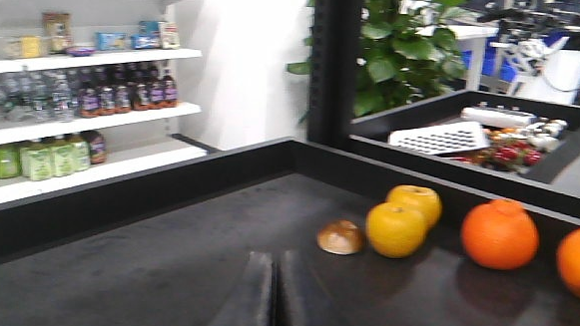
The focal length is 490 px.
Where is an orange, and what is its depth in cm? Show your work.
Location: (499, 233)
Edge pixels: (487, 203), (511, 269)
Span in pixels = sqrt((511 - 487)^2 + (269 - 203)^2) = 70 px
Real span ≈ 9.3 cm
Depth = focal length * real span / span in pixels = 490 * 9.3 / 70 = 65.1 cm
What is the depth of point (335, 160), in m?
0.97
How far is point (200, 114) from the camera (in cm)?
315.2
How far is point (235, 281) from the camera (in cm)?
64.8
